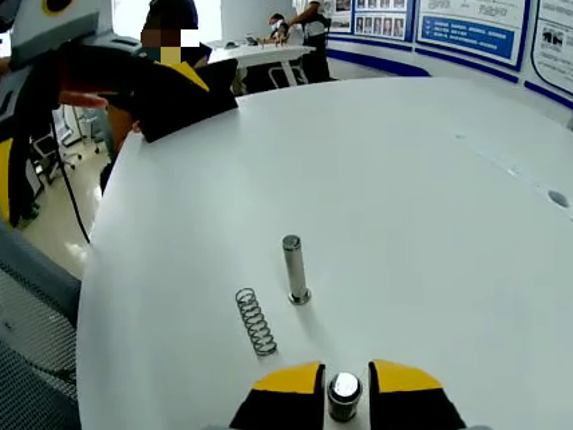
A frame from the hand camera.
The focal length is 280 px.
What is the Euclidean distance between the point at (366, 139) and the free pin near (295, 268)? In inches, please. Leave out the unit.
12.2
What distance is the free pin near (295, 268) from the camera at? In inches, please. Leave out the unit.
7.2
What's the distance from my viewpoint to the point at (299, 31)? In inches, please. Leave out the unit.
90.1
